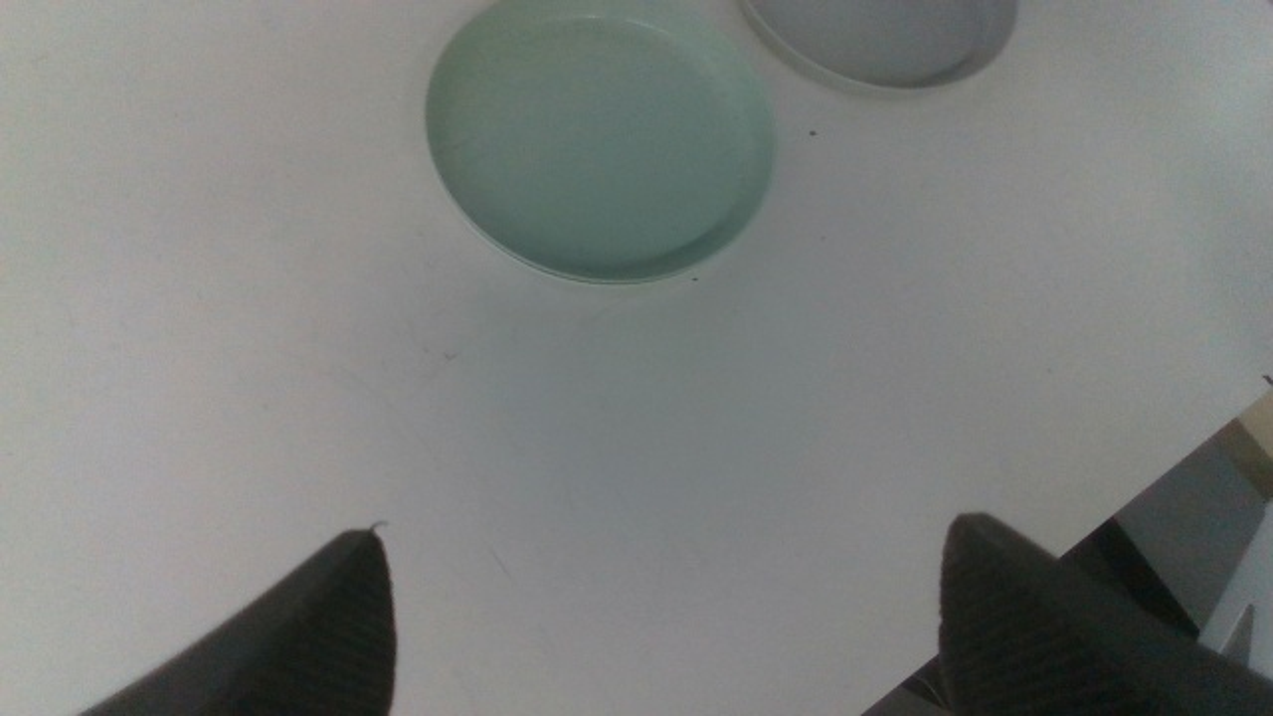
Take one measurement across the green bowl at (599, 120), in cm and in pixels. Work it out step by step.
True span ≈ 18.4 cm
Edge pixels: (428, 141), (772, 141)
Span in the image = 772 − 428 = 344 px
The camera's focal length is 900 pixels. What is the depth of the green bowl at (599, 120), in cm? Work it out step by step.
Distance = focal length × true span / span in the image = 900 × 18.4 / 344 = 48.1 cm
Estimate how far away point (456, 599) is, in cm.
38.8
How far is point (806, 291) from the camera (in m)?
0.471
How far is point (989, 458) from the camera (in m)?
0.452
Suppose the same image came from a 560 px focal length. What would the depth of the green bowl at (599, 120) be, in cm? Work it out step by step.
Distance = focal length × true span / span in the image = 560 × 18.4 / 344 = 30.0 cm
